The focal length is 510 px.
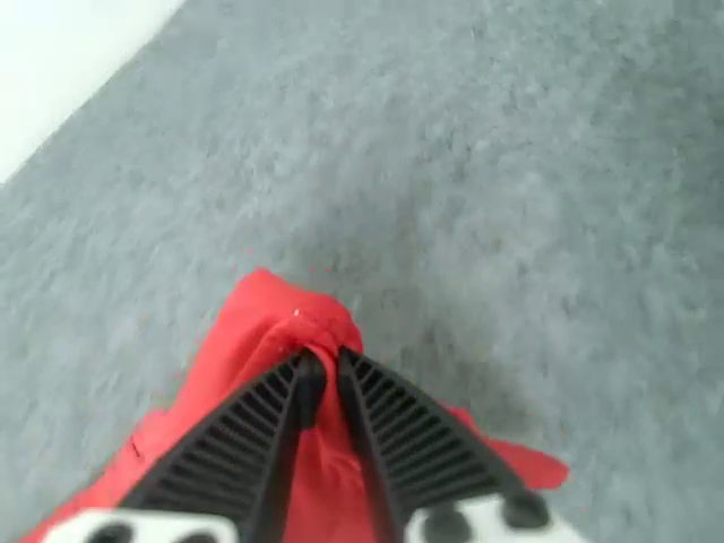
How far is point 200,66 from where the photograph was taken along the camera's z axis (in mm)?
372

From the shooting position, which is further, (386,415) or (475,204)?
(475,204)

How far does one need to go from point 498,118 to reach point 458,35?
0.072 metres

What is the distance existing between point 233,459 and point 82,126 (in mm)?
362

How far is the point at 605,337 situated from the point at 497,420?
2.69 inches

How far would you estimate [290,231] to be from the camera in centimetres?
31.0

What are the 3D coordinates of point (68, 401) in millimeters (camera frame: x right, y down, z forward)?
(-168, 74, 295)

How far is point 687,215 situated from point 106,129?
1.226 feet

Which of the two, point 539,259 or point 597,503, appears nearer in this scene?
point 597,503

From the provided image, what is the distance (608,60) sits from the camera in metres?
0.311

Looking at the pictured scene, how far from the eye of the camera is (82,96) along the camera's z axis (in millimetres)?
380

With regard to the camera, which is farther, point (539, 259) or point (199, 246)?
point (199, 246)

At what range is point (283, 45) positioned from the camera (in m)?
0.364

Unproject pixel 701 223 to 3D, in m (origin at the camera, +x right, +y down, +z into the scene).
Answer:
(0.178, -0.026, 0.267)

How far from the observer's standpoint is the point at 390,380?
11.4 centimetres

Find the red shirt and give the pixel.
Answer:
(289,328)

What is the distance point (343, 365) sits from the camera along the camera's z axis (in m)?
0.124

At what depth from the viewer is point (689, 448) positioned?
0.231m
